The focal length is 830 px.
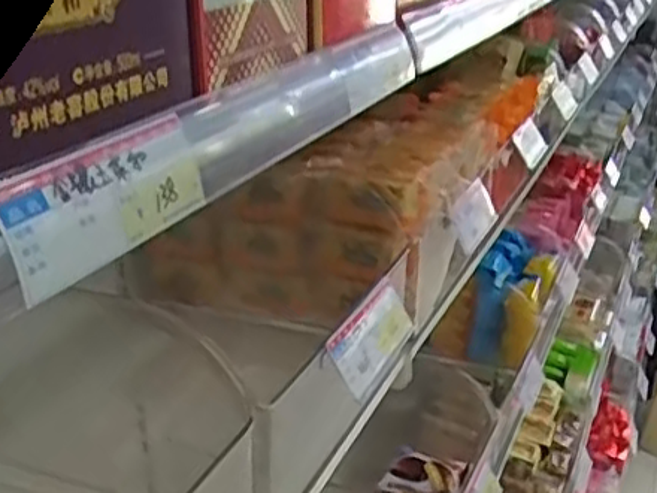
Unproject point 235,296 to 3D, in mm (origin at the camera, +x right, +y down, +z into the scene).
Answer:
(-84, 45, 750)

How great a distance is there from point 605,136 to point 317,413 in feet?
5.680

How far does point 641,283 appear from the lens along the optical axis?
2.514 meters

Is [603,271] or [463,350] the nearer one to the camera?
[463,350]

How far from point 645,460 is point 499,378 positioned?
5.184 ft

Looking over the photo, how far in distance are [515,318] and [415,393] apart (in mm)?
187

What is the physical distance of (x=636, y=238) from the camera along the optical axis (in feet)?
8.621

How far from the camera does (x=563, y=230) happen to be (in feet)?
5.355

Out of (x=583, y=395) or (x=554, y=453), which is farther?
(x=583, y=395)

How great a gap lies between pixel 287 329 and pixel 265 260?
0.215 feet

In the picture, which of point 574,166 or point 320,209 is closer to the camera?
point 320,209

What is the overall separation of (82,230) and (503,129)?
0.714 metres

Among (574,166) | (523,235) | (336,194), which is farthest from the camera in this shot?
(574,166)

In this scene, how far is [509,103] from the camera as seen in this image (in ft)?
3.255

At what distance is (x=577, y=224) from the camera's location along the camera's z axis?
163.8 cm

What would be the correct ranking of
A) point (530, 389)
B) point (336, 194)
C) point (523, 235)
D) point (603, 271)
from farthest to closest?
point (603, 271)
point (523, 235)
point (530, 389)
point (336, 194)

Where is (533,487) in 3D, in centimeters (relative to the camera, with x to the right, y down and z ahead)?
(32.0, 37.5, 128.7)

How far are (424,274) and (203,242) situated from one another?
0.662 ft

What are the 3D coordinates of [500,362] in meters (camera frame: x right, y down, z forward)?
(0.260, 0.174, 1.244)

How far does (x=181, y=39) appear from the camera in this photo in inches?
13.99

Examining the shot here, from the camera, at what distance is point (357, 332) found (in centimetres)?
52.7

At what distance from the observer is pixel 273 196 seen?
70.5 centimetres

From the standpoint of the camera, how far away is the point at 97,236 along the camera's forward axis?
11.56 inches
